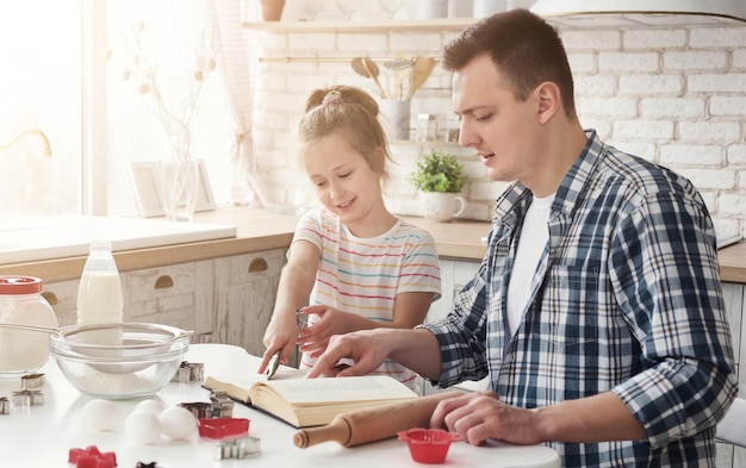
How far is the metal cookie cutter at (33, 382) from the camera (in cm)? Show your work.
Edge pixels: (20, 380), (44, 380)
True size parallel to the image plane: about 3.9 cm
Size in the image = 44 - 20 = 24 px
Focal length: about 1020 px
Distance from the camera = focal length * true size / size in the image = 1020 * 3.9 / 24 = 165.8 cm
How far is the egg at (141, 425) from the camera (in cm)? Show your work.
Edge pixels: (125, 427), (161, 427)
True size parallel to the image plane: about 4.9 cm
Size in the image = 161 - 125 = 36 px
Distance from the camera = focal length * true size / size in the image = 1020 * 4.9 / 36 = 138.8 cm
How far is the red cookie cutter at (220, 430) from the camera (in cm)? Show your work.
Edge pixels: (197, 430), (249, 427)
True size parallel to the image plane: about 7.3 cm
Size in the image = sqrt((249 - 197)^2 + (430 - 427)^2) = 52 px
Distance from the camera = focal length * true size / size in the image = 1020 * 7.3 / 52 = 143.2 cm
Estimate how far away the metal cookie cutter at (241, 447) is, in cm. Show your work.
Edge pixels: (216, 451), (260, 444)
True size parallel to the image plane: about 5.8 cm
Size in the image = sqrt((260 - 216)^2 + (451 - 444)^2) = 45 px
Distance from the camera = focal length * true size / size in the image = 1020 * 5.8 / 45 = 131.5 cm
